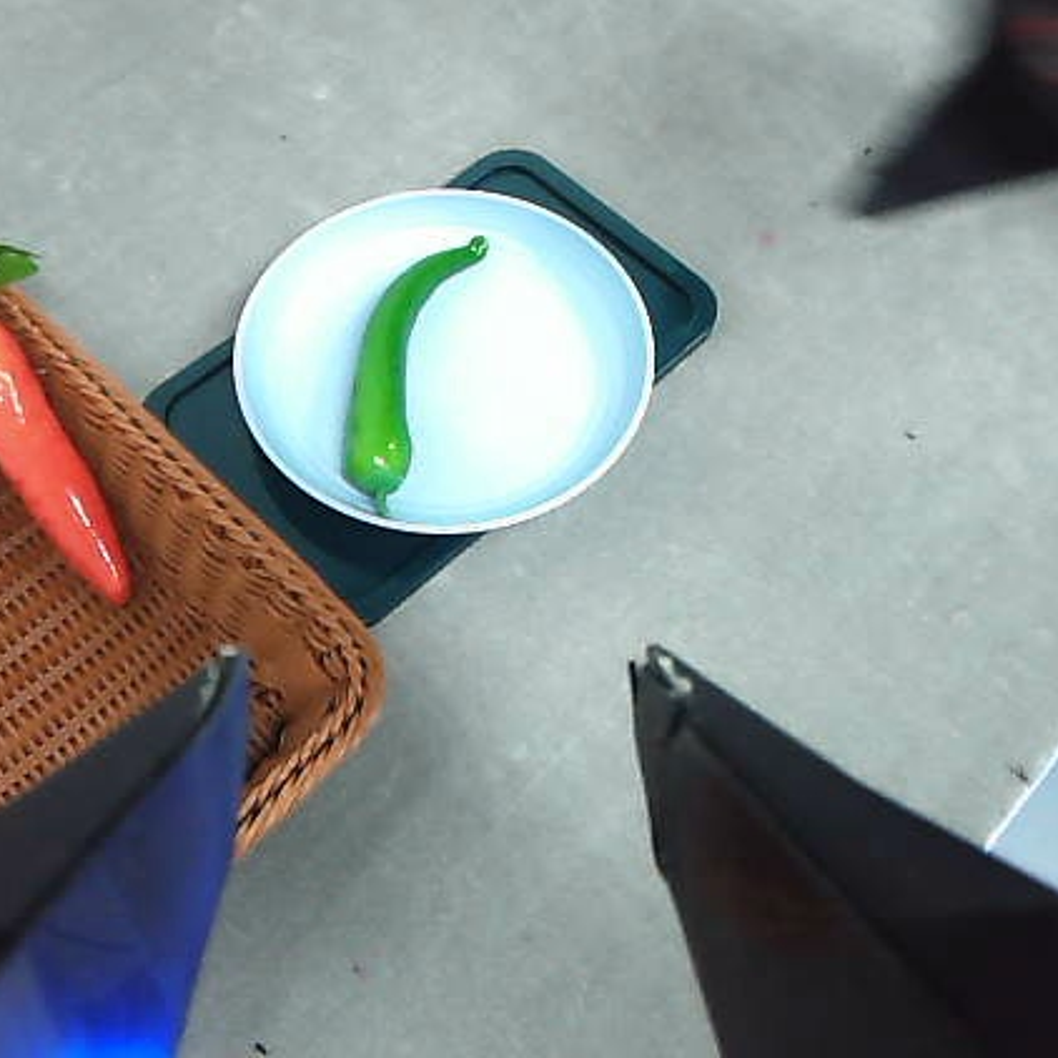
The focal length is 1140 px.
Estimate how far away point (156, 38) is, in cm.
68.3
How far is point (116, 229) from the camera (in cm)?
61.1
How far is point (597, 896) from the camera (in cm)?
43.8
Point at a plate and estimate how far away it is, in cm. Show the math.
Pixel: (530, 369)
Edge pixels: (234, 362), (653, 362)
Size in the image = 653 - 234 = 419 px
Real size ≈ 19.7 cm
Distance from the camera = focal length * real size / size in the image = 1140 * 19.7 / 419 = 53.6 cm
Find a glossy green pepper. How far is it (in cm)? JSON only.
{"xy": [379, 419], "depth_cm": 51.1}
